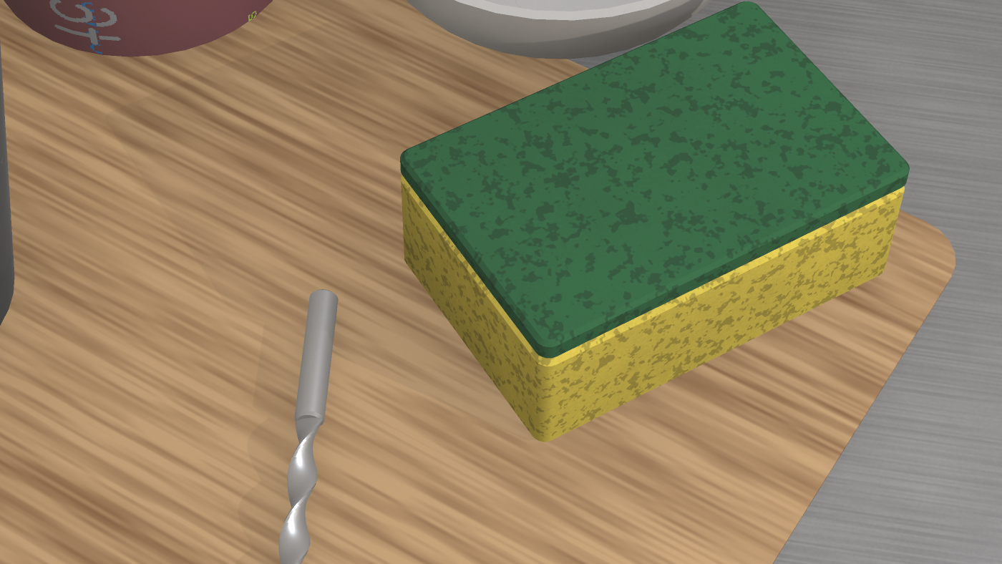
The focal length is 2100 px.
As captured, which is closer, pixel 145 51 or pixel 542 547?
pixel 542 547

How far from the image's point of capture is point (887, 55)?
551mm

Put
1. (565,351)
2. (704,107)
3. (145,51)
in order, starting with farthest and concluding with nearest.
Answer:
(145,51)
(704,107)
(565,351)

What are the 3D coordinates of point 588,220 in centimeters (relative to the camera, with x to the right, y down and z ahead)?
(1.9, -1.4, 46.4)

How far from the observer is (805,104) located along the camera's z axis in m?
0.486

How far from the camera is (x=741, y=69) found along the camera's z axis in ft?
1.617

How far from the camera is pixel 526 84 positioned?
543 millimetres

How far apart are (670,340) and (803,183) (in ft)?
0.151

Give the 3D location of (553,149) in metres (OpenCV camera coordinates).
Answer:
(0.012, -0.030, 0.477)

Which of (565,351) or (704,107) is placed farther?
(704,107)

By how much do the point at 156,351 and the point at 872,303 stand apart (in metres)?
0.169

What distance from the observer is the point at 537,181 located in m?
0.471

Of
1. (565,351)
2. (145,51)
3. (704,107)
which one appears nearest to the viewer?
(565,351)

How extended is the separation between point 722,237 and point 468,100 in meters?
0.103

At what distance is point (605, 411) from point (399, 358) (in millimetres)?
50

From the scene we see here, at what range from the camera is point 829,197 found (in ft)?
1.539

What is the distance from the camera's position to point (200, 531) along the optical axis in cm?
46.0

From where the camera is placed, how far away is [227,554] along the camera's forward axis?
0.457 metres

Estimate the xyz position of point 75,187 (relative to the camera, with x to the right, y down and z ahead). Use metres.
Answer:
(-0.105, -0.023, 0.520)

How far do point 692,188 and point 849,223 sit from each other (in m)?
0.037

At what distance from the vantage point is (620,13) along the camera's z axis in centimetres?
50.6

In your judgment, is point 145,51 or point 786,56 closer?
point 786,56

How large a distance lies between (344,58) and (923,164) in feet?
0.495
